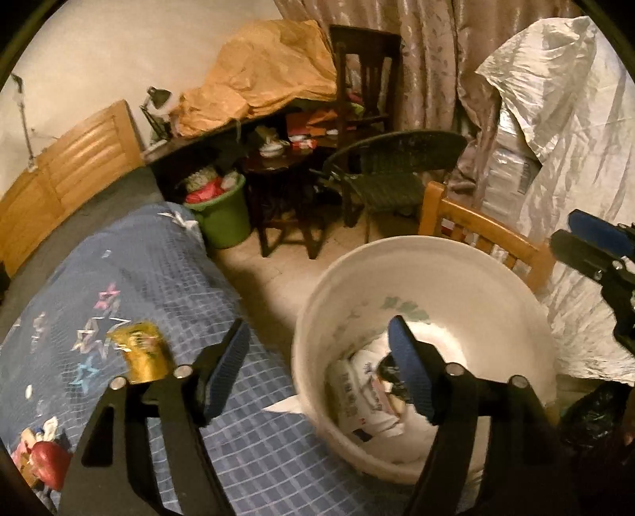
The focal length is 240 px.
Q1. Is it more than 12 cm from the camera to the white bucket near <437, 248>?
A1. Yep.

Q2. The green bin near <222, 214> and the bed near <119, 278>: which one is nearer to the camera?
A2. The bed.

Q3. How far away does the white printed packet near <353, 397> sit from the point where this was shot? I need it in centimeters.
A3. 26.2 cm.

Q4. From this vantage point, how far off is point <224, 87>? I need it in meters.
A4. 1.042 m.

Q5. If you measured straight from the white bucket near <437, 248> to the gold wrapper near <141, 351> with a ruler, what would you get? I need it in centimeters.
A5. 34.1 cm.

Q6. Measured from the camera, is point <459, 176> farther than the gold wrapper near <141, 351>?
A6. Yep.

